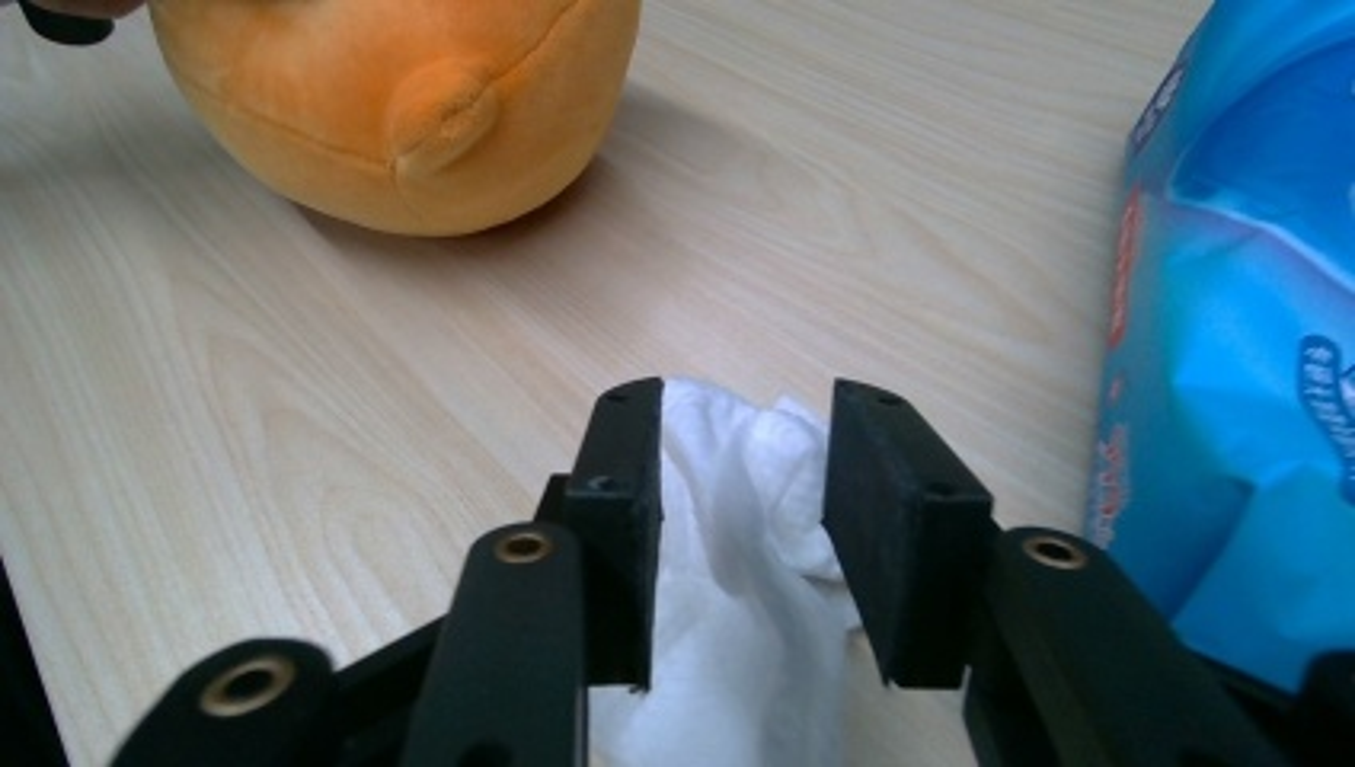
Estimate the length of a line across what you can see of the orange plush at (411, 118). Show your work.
Actual size ≈ 11.5 cm
Edge pixels: (202, 118), (608, 118)
Apparent size = 608 − 202 = 406 px
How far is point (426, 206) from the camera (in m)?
0.199
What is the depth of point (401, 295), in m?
0.223
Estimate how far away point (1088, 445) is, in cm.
17.0
